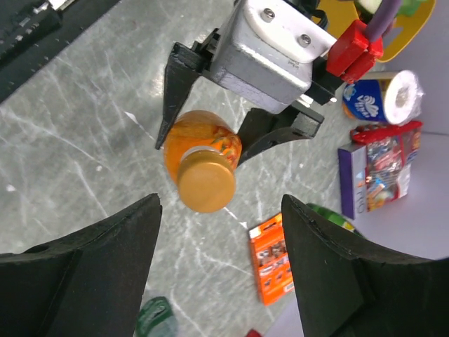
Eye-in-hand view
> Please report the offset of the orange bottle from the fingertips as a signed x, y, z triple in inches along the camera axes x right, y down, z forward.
-0.6, -1.3, 2.1
